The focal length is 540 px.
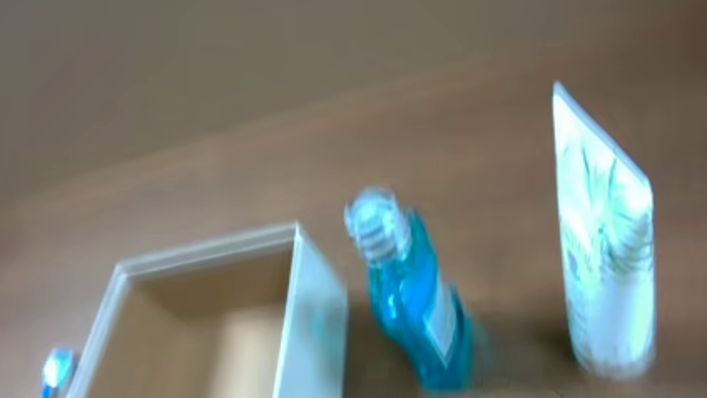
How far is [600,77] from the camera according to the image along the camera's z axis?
21.28 inches

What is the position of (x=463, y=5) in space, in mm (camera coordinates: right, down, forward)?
(120, -209, 603)

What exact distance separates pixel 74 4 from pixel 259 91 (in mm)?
229

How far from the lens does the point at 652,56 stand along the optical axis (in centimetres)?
53.3

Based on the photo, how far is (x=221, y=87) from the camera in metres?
0.70

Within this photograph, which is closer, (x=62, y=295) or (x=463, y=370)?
(x=463, y=370)

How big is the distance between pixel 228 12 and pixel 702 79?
0.48 meters

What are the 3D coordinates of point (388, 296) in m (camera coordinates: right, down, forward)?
(0.021, 0.060, 0.330)

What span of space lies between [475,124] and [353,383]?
29.2 cm

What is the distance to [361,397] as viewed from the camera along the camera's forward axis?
1.376ft

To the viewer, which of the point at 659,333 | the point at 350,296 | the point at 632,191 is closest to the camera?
the point at 632,191

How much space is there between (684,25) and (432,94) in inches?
9.99

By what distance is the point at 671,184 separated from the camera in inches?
17.21

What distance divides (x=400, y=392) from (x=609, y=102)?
0.33m

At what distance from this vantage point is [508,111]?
56.1 centimetres

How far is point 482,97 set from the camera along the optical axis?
589 millimetres

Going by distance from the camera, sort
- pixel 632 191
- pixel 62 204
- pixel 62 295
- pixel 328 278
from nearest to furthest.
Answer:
pixel 632 191, pixel 328 278, pixel 62 295, pixel 62 204

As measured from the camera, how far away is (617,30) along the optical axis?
57.4 cm

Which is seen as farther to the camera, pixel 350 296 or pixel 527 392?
pixel 350 296

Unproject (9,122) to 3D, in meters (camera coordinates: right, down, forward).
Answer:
(-0.487, -0.107, 0.762)

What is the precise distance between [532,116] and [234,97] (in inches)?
14.69

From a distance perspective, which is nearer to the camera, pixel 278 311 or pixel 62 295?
pixel 278 311

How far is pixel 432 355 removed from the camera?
14.33 inches
